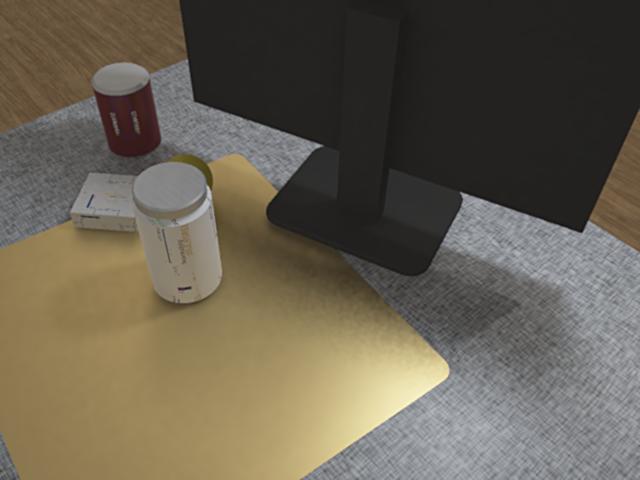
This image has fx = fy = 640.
Measured from the camera, the box at (105, 203) is 792 millimetres away.
The scene depth at the can at (127, 109) is 833 millimetres.
Along the camera's viewing axis, the jar at (177, 231) is 633 millimetres out.
The straight-line distance between the jar at (177, 231) and the monitor at (424, 108) is 290 millimetres.
The distance from point (67, 167) to point (63, 38) is 1921 millimetres.
The camera sees the monitor at (424, 108) at a depth of 686 millimetres.
Point (531, 158) sits 665 millimetres from the camera.
When point (63, 38) and point (67, 167) are compared by distance to the camera, the closer is point (67, 167).
